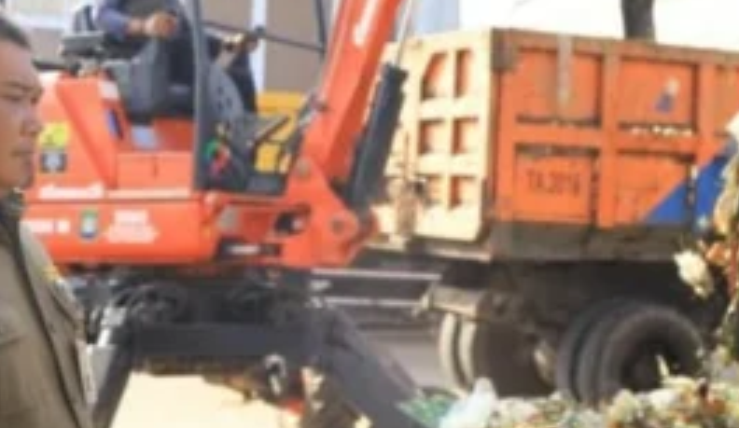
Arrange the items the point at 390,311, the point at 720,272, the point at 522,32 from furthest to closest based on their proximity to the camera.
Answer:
the point at 390,311 > the point at 522,32 > the point at 720,272

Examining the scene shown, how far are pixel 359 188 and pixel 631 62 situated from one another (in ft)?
8.60

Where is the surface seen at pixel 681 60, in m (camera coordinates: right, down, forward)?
(1.95, -0.96, 9.63)

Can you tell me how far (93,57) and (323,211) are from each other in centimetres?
134

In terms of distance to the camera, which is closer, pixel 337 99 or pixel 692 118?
pixel 337 99

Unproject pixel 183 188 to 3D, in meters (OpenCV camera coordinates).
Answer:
(-0.84, -0.11, 7.00)

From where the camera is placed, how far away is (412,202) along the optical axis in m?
9.79

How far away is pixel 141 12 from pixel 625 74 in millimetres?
3427

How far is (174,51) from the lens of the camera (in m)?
7.22

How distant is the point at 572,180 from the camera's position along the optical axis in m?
9.30

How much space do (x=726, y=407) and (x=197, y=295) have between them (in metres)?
2.70

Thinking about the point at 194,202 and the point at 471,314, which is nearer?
the point at 194,202

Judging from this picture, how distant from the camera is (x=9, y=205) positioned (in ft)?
7.79

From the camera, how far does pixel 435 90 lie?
9.55 meters

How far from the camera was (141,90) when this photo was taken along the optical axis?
7210 millimetres

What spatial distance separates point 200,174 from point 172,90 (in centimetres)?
55

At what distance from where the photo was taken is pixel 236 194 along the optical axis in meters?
7.07

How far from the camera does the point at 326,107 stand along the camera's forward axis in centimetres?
758

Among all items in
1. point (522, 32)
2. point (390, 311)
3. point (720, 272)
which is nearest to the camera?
point (720, 272)

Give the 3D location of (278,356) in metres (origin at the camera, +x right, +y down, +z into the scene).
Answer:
(-0.43, 0.67, 7.25)

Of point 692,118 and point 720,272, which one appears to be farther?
point 692,118

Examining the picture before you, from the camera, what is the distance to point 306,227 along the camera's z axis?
728 cm

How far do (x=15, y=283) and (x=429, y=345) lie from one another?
1229cm
